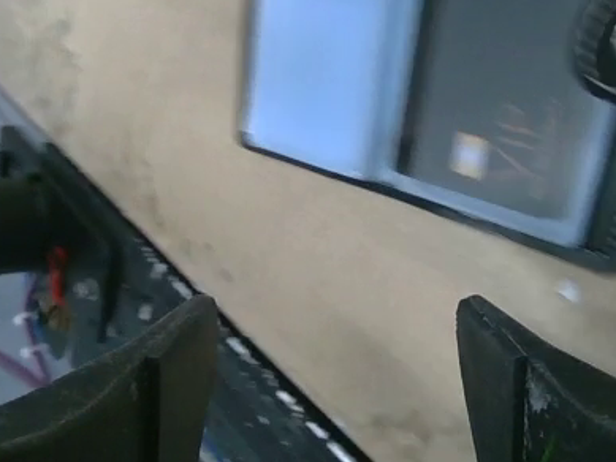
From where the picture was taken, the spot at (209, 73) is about 27.8 centimeters away.
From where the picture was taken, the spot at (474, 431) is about 12.8 centimeters away.
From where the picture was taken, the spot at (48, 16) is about 41.6 centimeters away.
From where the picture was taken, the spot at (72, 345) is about 41.6 centimeters away.
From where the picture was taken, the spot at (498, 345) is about 10.9 centimeters away.
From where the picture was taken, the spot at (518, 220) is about 16.4 centimeters away.
